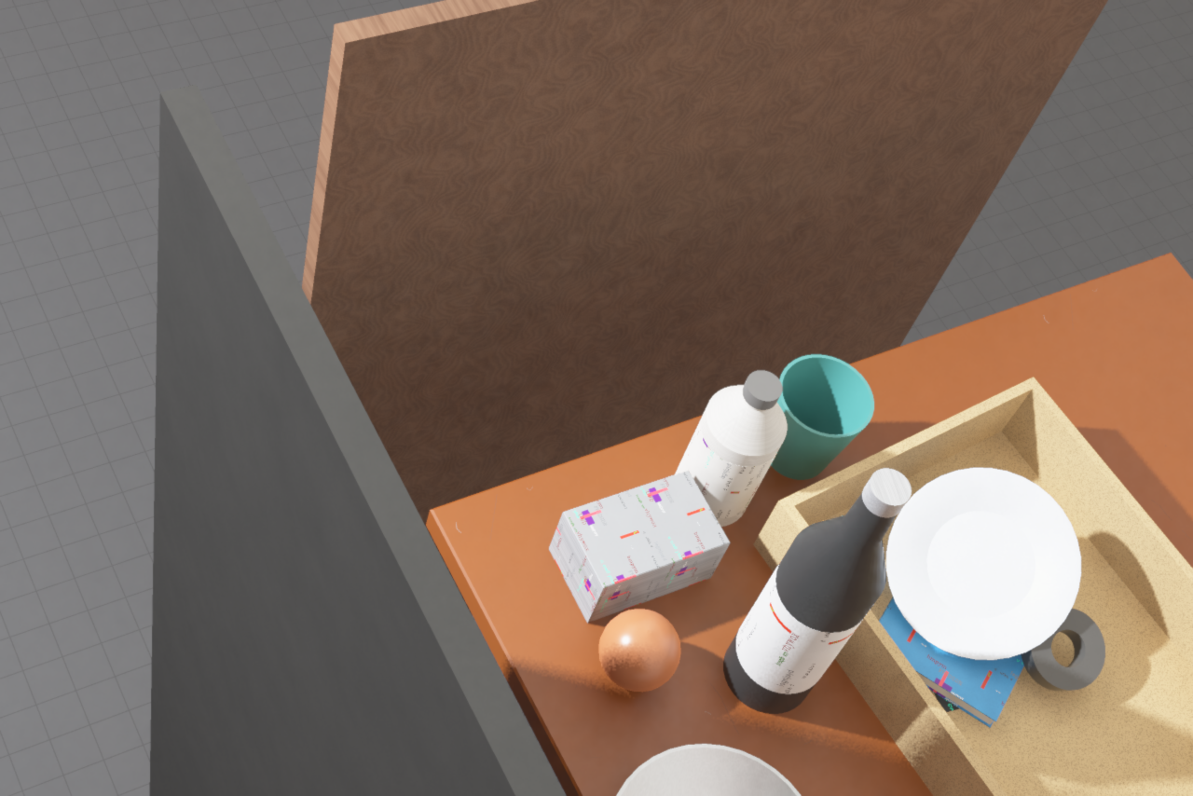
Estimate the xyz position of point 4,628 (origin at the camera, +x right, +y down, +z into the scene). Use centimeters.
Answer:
(-67.3, 26.2, 202.4)

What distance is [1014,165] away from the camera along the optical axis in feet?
9.163

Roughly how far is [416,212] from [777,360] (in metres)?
0.755

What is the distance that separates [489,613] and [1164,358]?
756mm

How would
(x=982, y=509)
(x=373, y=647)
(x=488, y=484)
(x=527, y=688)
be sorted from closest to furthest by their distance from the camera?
(x=373, y=647) → (x=527, y=688) → (x=982, y=509) → (x=488, y=484)

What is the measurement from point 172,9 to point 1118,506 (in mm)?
1631

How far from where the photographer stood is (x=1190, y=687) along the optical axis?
1.559 meters

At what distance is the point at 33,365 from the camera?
2.222 meters

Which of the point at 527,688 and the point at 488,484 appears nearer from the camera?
the point at 527,688

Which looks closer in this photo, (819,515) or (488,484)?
(819,515)

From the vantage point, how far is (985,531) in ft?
5.029

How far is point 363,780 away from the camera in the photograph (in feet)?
3.250

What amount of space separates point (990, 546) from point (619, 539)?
1.082 feet

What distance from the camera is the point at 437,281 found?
166.8 cm

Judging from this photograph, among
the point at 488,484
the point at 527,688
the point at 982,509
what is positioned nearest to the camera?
the point at 527,688

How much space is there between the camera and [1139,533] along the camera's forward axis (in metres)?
1.567

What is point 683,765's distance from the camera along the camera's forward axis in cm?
140.0

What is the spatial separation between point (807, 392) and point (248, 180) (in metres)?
1.129

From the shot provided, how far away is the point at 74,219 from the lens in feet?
7.739

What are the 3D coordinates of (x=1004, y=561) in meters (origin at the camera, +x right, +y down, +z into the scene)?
(0.349, 0.140, 1.527)

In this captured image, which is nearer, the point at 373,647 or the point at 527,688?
the point at 373,647

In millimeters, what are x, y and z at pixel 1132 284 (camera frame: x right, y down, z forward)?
(548, -116, 1822)

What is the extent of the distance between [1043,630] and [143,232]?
4.503 ft
